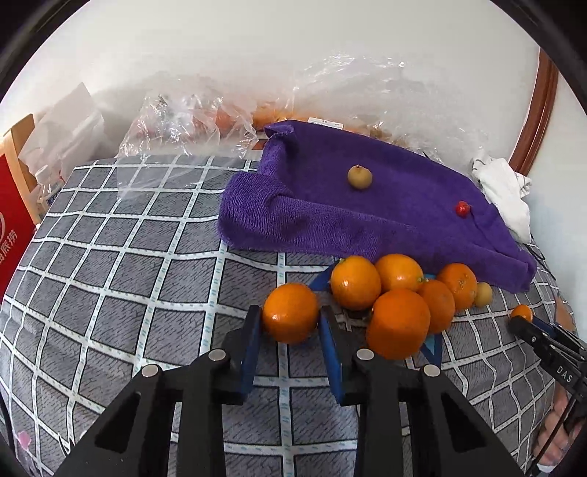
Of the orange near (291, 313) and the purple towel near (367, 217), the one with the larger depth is the purple towel.
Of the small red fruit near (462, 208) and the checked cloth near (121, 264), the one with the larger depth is the small red fruit.
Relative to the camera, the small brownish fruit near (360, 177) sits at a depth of 21.9 cm.
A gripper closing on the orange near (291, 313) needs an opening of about 2.8 cm.
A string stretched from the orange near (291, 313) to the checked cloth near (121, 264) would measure 13.0 cm.
